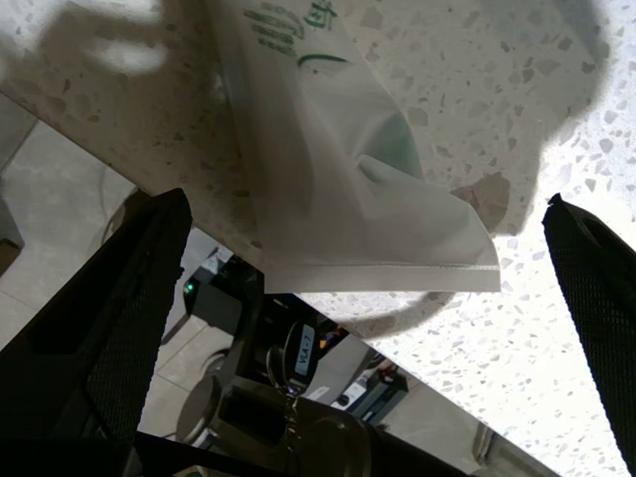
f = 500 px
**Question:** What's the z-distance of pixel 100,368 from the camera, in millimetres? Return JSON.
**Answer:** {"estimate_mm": 80}

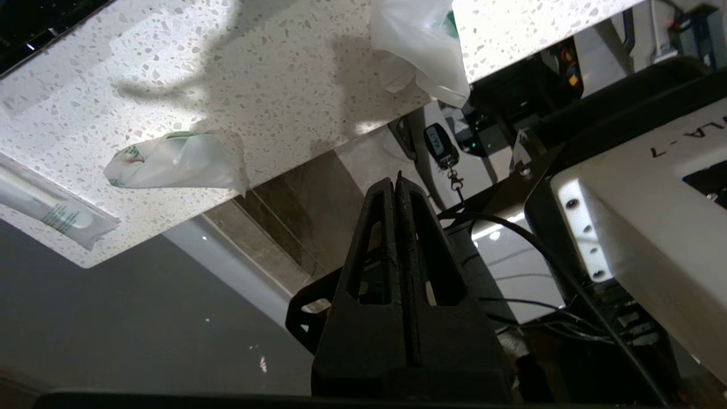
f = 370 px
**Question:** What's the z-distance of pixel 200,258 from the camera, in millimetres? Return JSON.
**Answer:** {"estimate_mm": 722}

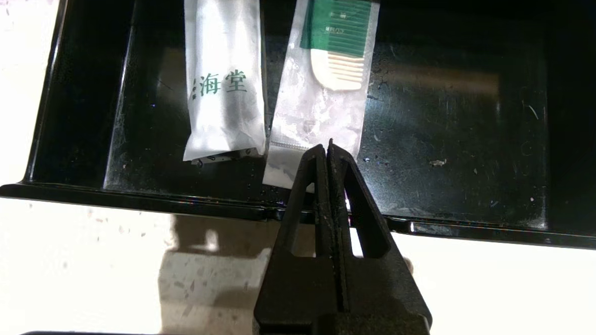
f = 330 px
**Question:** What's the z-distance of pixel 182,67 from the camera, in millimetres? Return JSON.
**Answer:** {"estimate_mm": 156}

